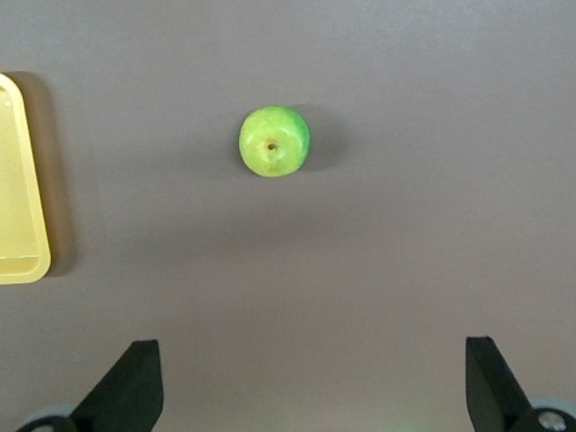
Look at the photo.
claw alignment to the green apple: Left: 7 cm, then up: 4 cm.
the green apple offset from the jaw tips along pointing direction: 41 cm.
